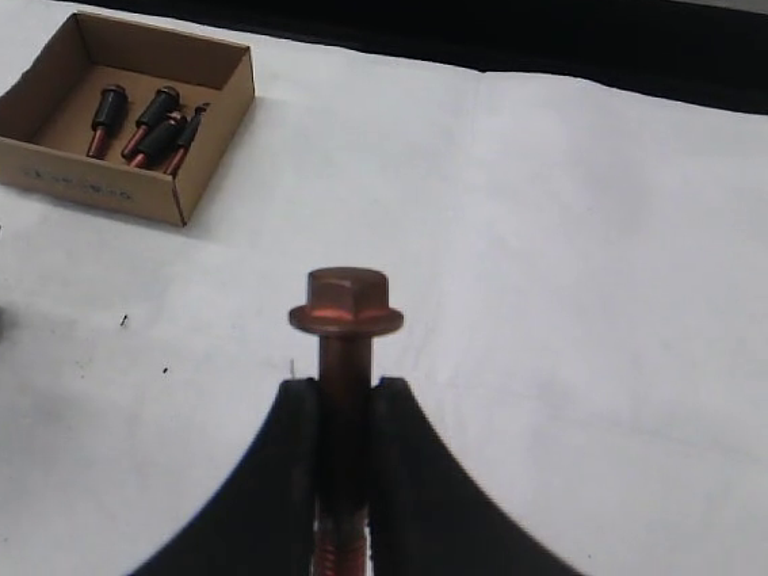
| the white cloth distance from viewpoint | 461 millimetres |
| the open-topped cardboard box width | 165 millimetres |
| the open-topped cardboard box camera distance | 451 millimetres |
